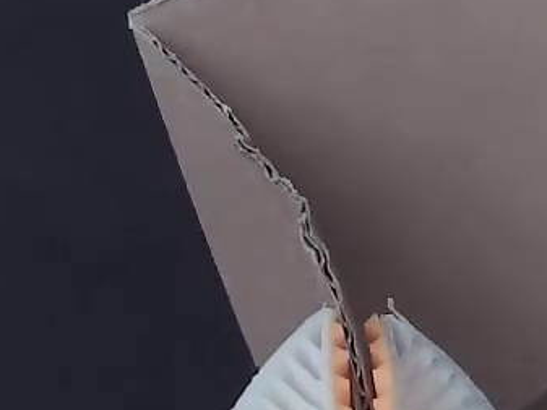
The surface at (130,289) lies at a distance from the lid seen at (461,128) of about 19 centimeters.
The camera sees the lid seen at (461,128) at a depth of 21 centimeters.
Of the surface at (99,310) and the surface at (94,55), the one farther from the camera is the surface at (94,55).
